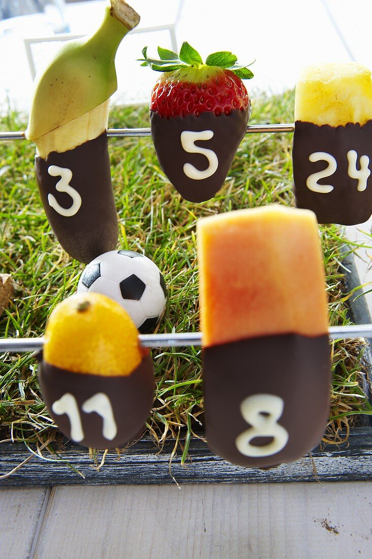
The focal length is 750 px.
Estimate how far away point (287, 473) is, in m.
0.291
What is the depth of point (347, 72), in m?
0.269
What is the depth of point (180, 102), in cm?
26.5
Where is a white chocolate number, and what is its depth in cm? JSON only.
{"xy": [261, 425], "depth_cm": 21.6}
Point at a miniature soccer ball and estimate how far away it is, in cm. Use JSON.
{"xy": [128, 285], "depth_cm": 30.6}
